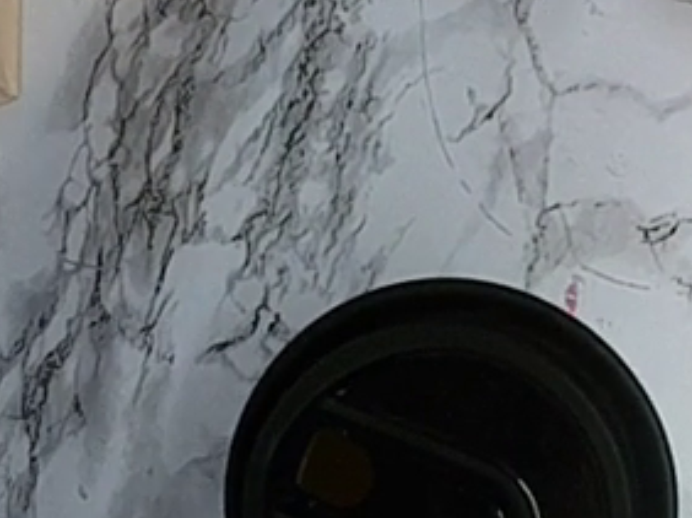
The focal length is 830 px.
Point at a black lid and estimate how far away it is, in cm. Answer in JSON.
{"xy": [452, 504], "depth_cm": 14.4}
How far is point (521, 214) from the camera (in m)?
0.270
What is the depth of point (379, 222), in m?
0.276
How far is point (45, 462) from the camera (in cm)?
28.4
